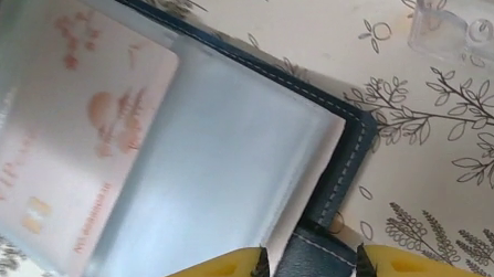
The actual length of the pink card seen at (97, 78) is close to 8.7 centimetres.
The depth at the pink card seen at (97, 78) is 14.8 centimetres.
